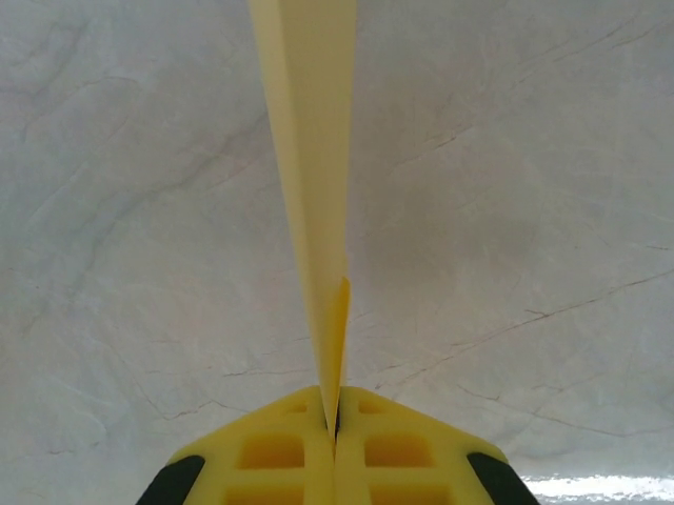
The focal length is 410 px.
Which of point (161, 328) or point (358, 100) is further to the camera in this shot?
point (161, 328)

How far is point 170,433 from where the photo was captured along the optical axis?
0.230 m

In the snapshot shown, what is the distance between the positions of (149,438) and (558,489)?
8.20 inches

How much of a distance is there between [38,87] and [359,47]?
0.215 metres

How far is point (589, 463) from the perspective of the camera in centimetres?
15.6

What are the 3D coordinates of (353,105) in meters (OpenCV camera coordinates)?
(0.010, -0.067, 0.187)

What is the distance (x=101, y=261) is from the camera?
0.246 m

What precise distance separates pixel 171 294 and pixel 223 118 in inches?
3.89

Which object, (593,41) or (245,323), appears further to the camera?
(245,323)

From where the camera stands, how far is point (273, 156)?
0.202m

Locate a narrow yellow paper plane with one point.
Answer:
[313, 158]

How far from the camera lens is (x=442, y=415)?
176 mm

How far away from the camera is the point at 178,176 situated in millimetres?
223

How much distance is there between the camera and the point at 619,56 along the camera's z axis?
0.150 meters

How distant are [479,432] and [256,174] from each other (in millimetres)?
155

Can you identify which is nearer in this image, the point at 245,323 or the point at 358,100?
the point at 358,100

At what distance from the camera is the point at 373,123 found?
0.184 meters

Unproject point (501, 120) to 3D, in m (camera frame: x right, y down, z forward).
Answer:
(0.068, -0.054, 0.165)
